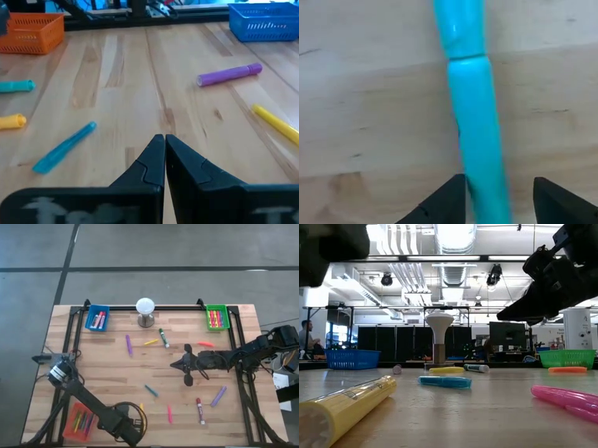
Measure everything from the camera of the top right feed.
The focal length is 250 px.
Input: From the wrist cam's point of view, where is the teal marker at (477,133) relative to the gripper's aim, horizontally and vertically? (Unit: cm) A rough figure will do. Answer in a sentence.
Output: The sideways and vertical offset from the gripper's axis to the teal marker at (477,133) is 1 centimeter left and 3 centimeters up.
